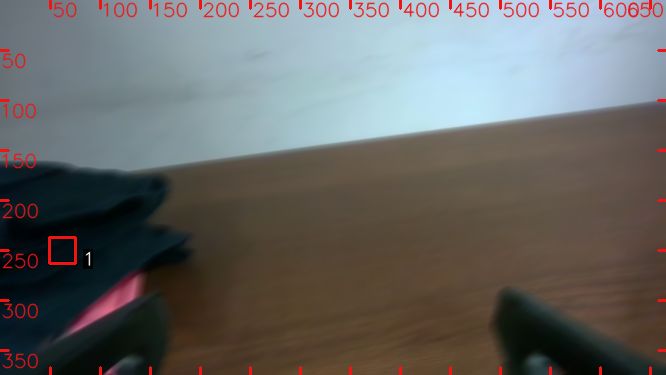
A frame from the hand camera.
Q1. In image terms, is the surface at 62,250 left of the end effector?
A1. yes

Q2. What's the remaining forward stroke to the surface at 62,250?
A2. 0.126 metres

